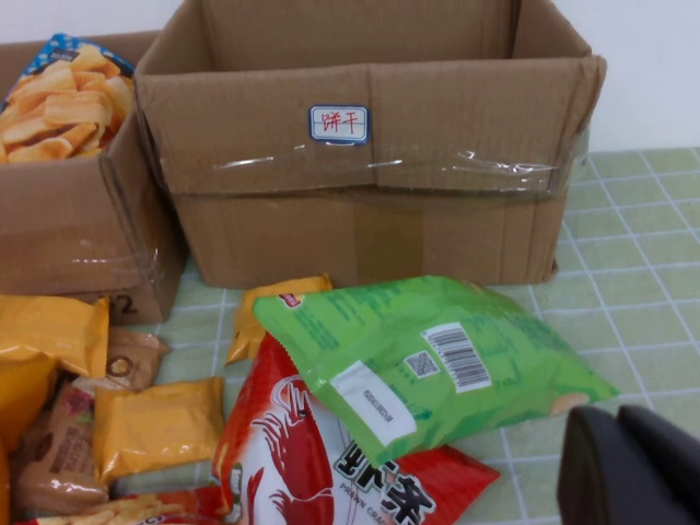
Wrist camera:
spatial distance pixel <502, 89> to pixel <172, 348> (m): 0.29
pixel <322, 94> z distance from camera (m): 0.40
green bag in frame: Yep
